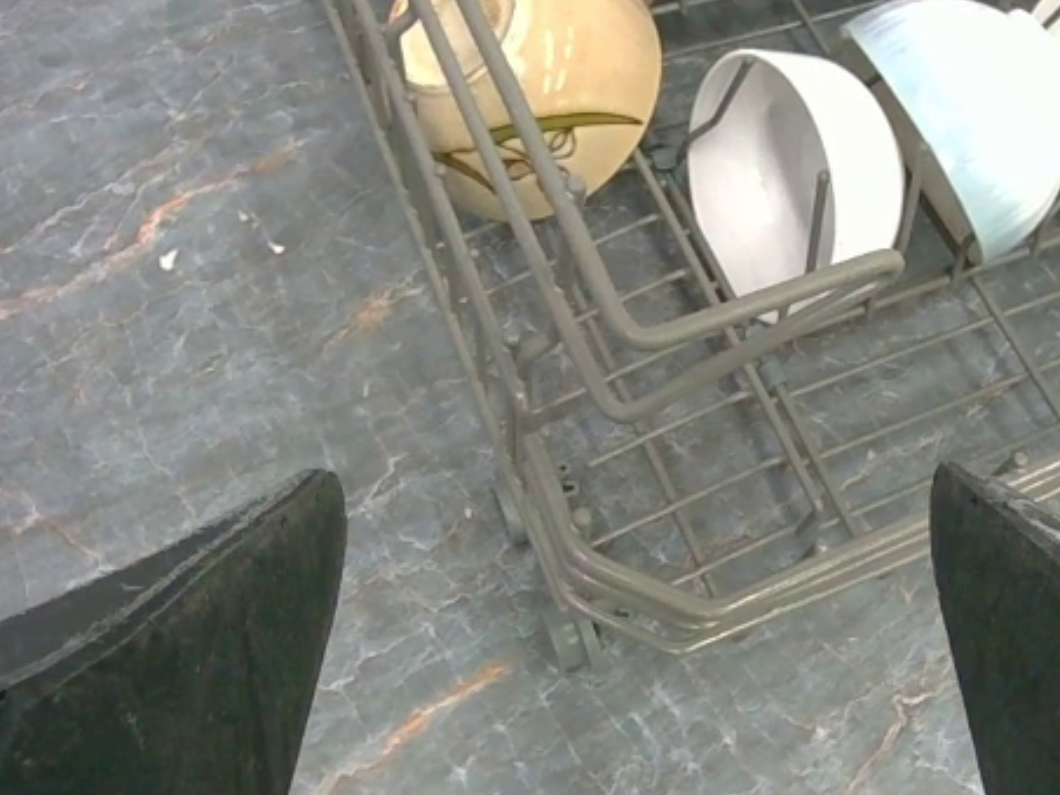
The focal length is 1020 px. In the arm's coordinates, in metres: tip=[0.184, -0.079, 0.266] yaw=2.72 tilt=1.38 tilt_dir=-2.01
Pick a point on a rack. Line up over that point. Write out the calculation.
Rack: at (723, 437)
Where the gripper would land: (583, 750)
Error right in the image ~ 0.057 m
Error up in the image ~ 0.130 m
Image right, in the arm's axes = (cos(yaw), sin(yaw)) = (cos(2.72), sin(2.72)) = (-0.912, 0.409)
Image up, in the arm's axes = (-sin(yaw), cos(yaw)) = (-0.409, -0.912)
Move = error right * image right + error up * image up = 0.057 * (-0.912, 0.409) + 0.130 * (-0.409, -0.912) = (-0.105, -0.095) m
Target = tip + move = (0.184, -0.079) + (-0.105, -0.095) = (0.079, -0.174) m
Distance to move = sqrt((-0.105)**2 + (-0.095)**2) = 0.142 m
Lined up before the move (within 0.02 m)? 0.142 >= 0.02, so no
